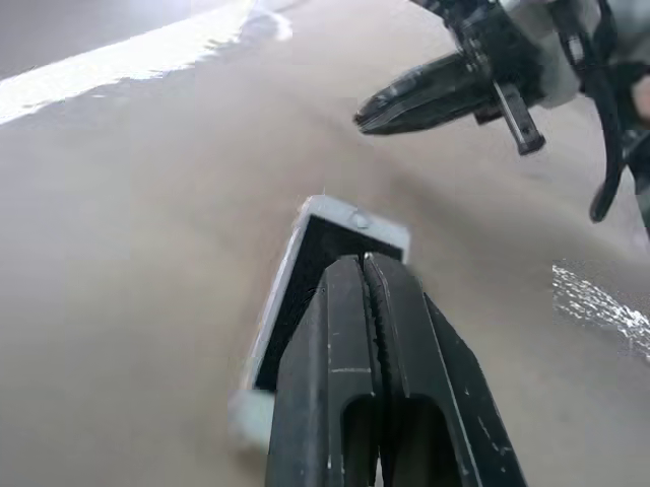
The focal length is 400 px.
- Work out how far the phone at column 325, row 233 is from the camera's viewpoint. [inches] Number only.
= 7.9
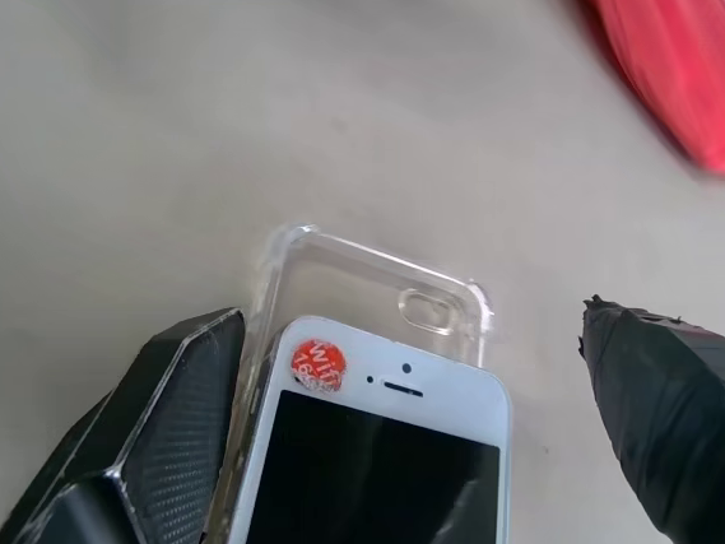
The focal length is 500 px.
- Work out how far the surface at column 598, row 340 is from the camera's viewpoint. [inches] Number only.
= 3.7
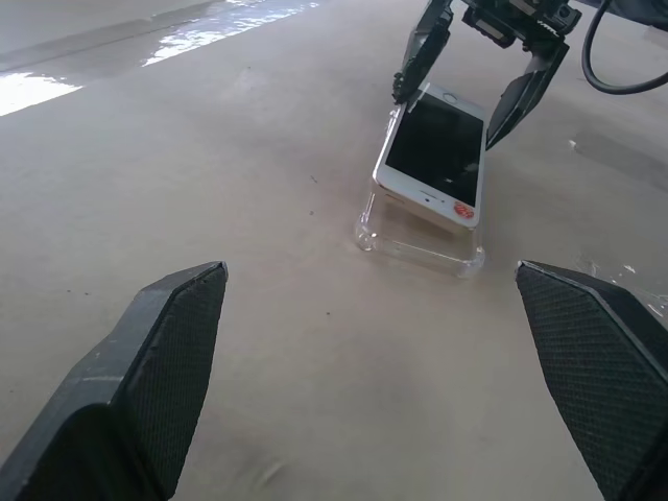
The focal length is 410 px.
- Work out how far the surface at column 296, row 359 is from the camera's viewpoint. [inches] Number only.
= 5.5
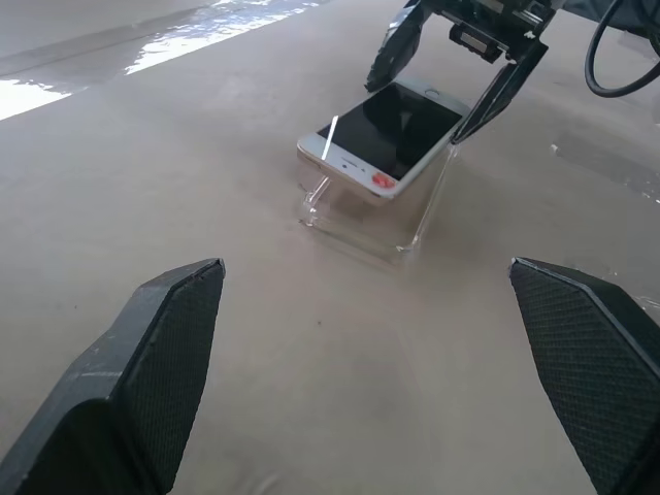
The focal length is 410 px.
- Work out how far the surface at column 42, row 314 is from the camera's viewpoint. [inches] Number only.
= 5.2
